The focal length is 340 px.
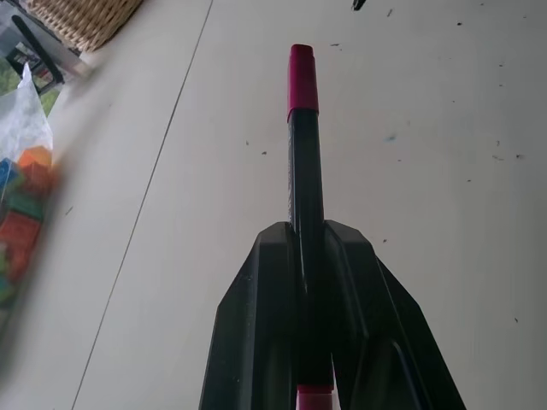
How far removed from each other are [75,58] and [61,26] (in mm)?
57

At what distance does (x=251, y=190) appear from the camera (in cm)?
18.4

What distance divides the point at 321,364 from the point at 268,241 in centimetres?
3.0

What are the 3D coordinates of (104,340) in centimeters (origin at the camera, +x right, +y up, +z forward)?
(-10.4, -8.3, 20.6)

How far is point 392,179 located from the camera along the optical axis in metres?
0.145

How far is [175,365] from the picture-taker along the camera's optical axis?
16.4cm

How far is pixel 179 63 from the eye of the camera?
12.29 inches

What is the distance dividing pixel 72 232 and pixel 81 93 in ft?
0.771

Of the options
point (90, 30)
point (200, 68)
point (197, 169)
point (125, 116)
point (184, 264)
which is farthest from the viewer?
point (90, 30)

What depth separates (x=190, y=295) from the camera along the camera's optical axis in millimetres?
178

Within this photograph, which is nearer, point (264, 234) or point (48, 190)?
point (264, 234)

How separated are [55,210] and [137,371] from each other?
0.748 feet

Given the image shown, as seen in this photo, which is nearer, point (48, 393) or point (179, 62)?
point (48, 393)

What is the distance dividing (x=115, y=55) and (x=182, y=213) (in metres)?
0.321

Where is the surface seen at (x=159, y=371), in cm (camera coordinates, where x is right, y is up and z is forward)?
(-5.7, -8.3, 16.8)

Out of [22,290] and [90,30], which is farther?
[90,30]

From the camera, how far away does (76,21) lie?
0.437 metres

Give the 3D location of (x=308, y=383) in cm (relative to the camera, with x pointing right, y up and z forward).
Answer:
(0.8, -3.9, 7.4)

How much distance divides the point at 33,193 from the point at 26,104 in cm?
11.2

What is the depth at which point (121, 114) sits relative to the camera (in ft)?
1.112

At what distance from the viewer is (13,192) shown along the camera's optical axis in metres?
0.315

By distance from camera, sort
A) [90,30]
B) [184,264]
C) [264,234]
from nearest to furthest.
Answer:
1. [264,234]
2. [184,264]
3. [90,30]

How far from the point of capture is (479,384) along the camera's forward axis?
9.6 cm
